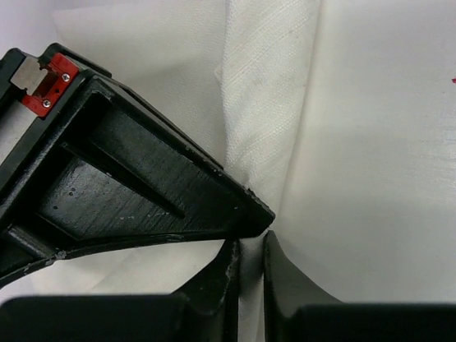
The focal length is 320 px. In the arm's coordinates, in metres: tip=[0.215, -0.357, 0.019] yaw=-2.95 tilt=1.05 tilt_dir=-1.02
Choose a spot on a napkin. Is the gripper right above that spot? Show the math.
Napkin: pixel (266, 99)
Going straight down, the gripper lands at: (250, 239)
Offset right in the image ≈ 0.014 m
Offset up in the image ≈ 0.061 m
Image right, in the arm's axes = (cos(yaw), sin(yaw)) = (cos(-2.95), sin(-2.95)) = (-0.982, -0.190)
Image up, in the arm's axes = (-sin(yaw), cos(yaw)) = (0.190, -0.982)
Move = offset right × image right + offset up × image up = 0.014 × (-0.982, -0.190) + 0.061 × (0.190, -0.982) = (-0.002, -0.063) m
Goal = tip + move = (0.215, -0.357) + (-0.002, -0.063) = (0.213, -0.420) m
Distance to move = √((-0.002)² + (-0.063)²) = 0.063 m
Lined up (within 0.02 m)? 0.063 ≥ 0.02, so no
